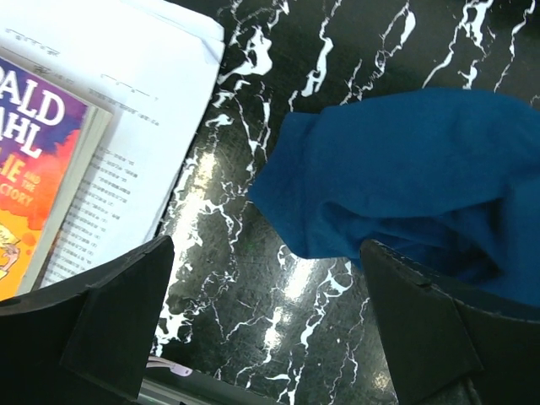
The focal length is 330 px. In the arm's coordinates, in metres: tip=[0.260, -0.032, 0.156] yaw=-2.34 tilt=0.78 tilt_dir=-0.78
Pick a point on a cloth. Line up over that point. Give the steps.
Cloth: pixel (428, 172)
Spot straight below the gripper: (266, 214)
Error right in the picture ≈ 0.111 m
Error up in the picture ≈ 0.036 m
Picture right, in the arm's axes = (cos(yaw), sin(yaw)) = (cos(-2.34), sin(-2.34)) = (-0.696, -0.718)
Picture up, in the arm's axes = (-sin(yaw), cos(yaw)) = (0.718, -0.696)
Move = error right * picture right + error up * picture up = 0.111 * (-0.696, -0.718) + 0.036 * (0.718, -0.696) = (-0.051, -0.105) m
Target = tip + move = (0.260, -0.032) + (-0.051, -0.105) = (0.209, -0.137) m
Length of the move = sqrt((-0.051)^2 + (-0.105)^2) = 0.117 m
Lined up before the move (within 0.02 m)? 0.117 >= 0.02, so no
